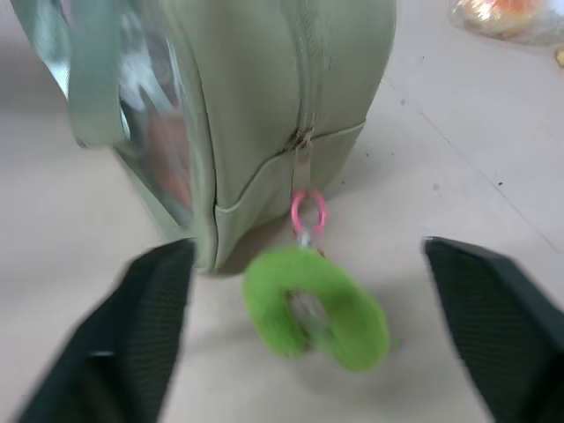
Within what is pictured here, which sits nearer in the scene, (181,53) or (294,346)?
(181,53)

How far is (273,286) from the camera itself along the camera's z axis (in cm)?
15.0

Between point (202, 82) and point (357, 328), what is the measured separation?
10.7cm

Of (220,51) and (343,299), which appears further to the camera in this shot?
(343,299)

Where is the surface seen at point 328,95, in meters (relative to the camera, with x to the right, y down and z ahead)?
(0.020, -0.045, 0.136)

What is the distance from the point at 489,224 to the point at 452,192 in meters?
0.032

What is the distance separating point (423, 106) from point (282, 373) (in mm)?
245

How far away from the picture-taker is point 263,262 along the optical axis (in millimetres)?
154

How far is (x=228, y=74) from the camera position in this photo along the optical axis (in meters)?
0.105

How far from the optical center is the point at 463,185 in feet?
0.822

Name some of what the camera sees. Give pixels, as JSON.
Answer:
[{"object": "pink clasp", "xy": [307, 211]}, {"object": "green plush keychain", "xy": [313, 303]}]

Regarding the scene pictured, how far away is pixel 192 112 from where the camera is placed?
109mm

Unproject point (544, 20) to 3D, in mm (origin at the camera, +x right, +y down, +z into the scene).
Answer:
(291, -208, 375)

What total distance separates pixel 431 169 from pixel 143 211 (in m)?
0.201

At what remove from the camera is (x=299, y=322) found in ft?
0.510

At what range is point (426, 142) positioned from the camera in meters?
0.271

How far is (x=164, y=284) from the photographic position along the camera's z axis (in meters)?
0.075

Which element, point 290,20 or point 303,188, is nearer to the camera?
point 290,20
